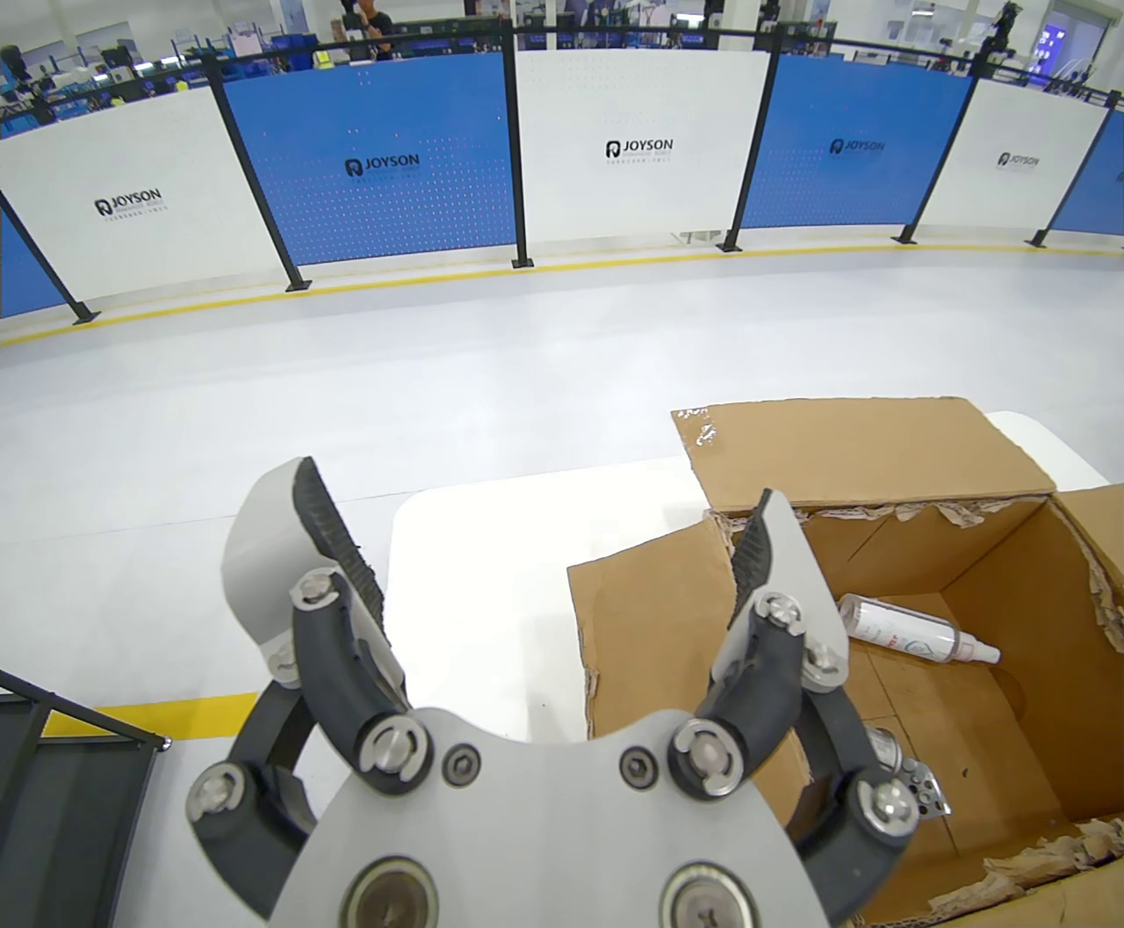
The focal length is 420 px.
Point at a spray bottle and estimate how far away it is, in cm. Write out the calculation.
Pixel: (913, 634)
Edges: (912, 655), (924, 613)
Apparent span = sqrt((924 - 912)^2 + (655 - 613)^2) = 44 px
Physical span ≈ 3.9 cm
Distance = focal length * physical span / apparent span = 420 * 3.9 / 44 = 37.2 cm
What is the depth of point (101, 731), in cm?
89.1
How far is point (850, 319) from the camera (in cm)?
219.6
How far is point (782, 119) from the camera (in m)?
2.32
